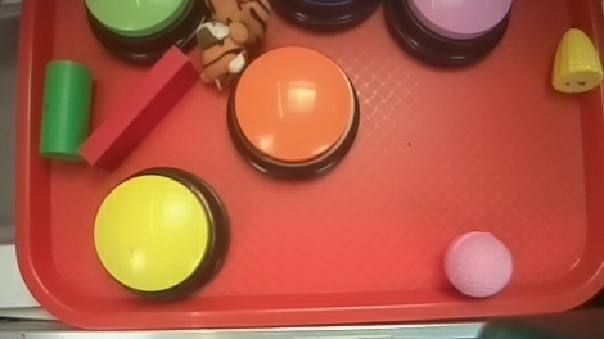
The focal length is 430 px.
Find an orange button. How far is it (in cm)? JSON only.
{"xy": [294, 103], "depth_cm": 25.2}
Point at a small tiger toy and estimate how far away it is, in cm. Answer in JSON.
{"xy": [226, 30], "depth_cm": 25.8}
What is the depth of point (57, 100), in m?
0.256
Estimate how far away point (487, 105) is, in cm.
29.3
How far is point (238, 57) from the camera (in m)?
0.258
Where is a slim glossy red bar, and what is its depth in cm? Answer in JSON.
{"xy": [140, 108], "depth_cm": 25.7}
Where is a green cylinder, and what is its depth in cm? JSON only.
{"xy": [67, 108], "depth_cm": 25.8}
